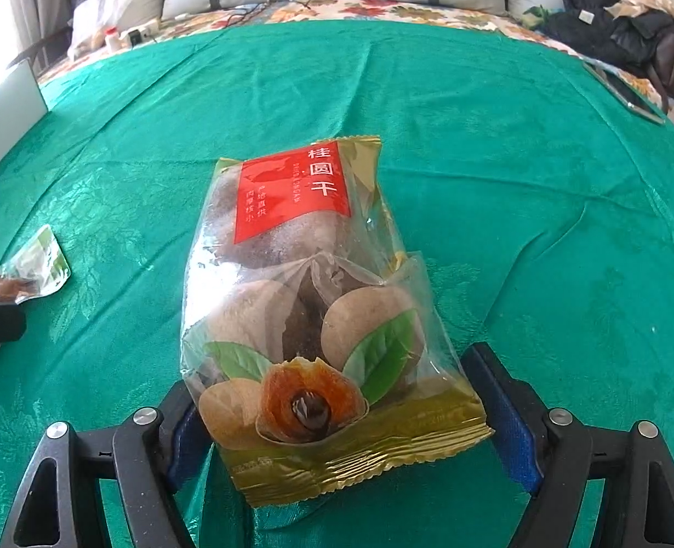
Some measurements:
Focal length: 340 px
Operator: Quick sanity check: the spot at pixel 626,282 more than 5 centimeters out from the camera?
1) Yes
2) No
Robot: 1
